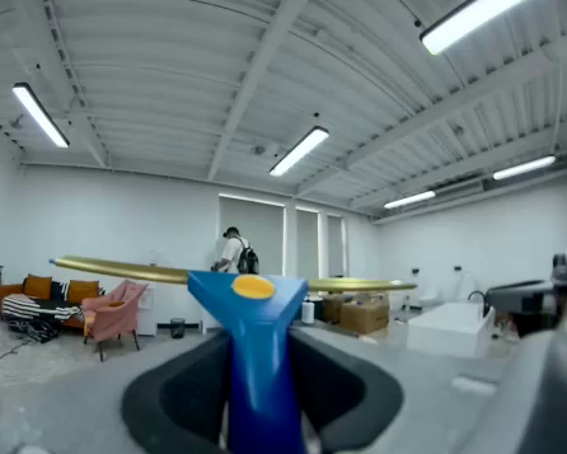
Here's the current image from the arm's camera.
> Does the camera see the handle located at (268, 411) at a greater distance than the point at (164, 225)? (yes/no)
No
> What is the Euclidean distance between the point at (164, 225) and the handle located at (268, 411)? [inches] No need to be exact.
About 135 inches
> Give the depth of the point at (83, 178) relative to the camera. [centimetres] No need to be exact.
About 217 centimetres
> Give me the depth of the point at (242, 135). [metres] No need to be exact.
About 2.19 metres
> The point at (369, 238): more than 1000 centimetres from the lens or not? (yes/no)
No
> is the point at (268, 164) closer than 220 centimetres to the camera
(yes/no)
No
